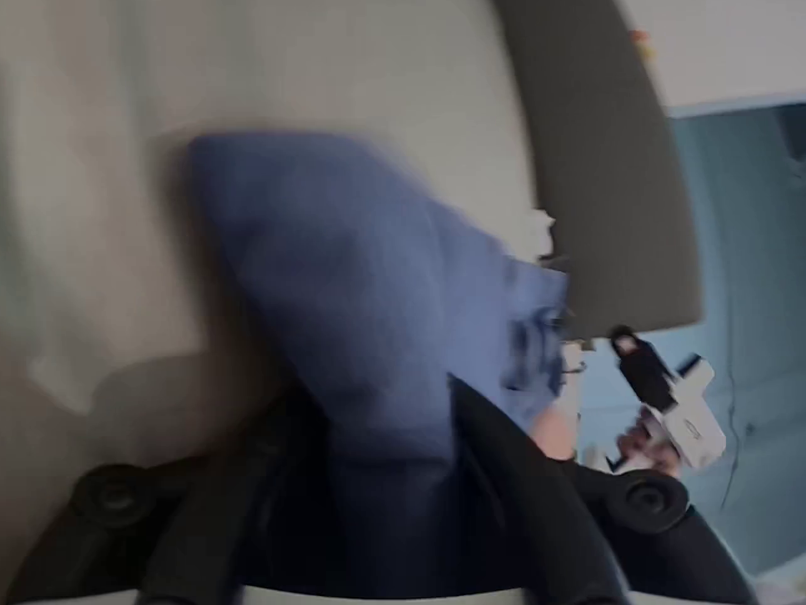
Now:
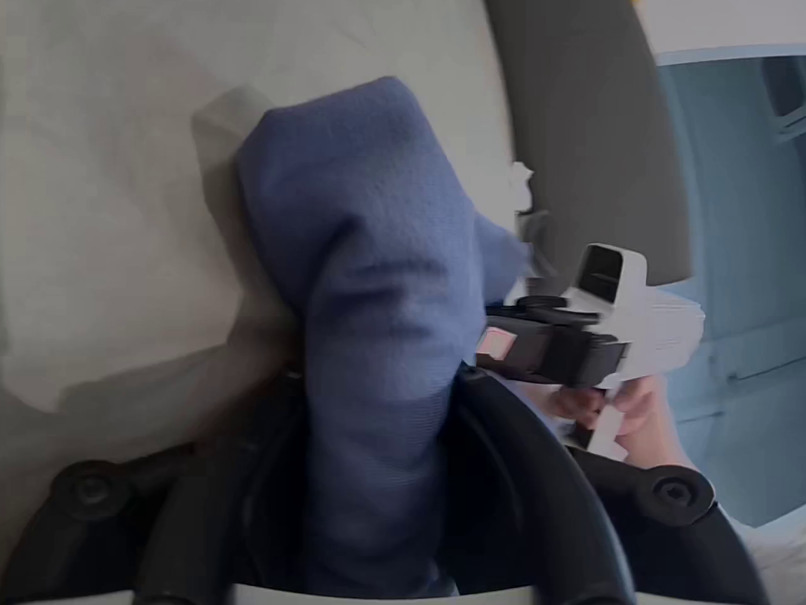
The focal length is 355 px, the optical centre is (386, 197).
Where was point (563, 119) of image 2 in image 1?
[580, 170]
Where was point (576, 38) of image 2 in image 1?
[593, 94]
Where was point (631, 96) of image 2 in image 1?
[644, 148]
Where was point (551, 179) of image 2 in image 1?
[572, 228]
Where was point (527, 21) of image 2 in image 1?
[548, 78]
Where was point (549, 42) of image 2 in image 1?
[568, 98]
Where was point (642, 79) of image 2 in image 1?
[653, 129]
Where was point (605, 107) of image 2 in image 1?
[619, 159]
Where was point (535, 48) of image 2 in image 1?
[555, 104]
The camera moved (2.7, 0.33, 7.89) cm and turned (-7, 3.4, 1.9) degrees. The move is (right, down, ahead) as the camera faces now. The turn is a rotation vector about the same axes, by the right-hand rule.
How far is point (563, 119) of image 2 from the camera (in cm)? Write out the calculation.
Match in image 1: (580, 170)
Lens distortion: too large to triangulate
Depth by eye ≈ 90.9 cm
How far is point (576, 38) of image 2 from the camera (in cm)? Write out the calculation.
Match in image 1: (593, 94)
Lens distortion: too large to triangulate
Depth by eye ≈ 90.2 cm
